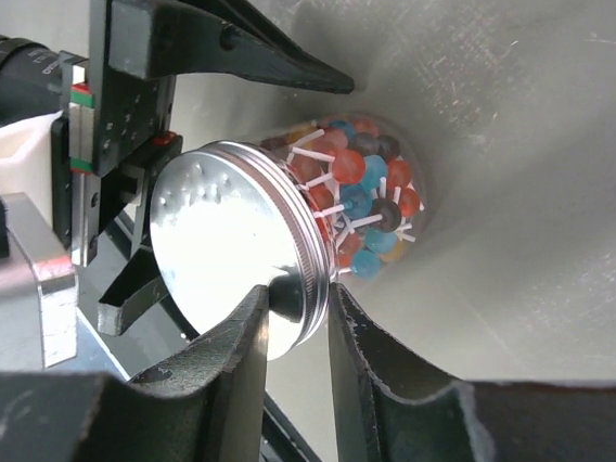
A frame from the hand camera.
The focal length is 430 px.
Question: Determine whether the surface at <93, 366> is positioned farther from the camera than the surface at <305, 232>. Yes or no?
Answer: yes

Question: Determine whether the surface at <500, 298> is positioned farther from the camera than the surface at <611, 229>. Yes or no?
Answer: yes

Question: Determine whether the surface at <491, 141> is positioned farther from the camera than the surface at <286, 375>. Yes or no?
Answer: no

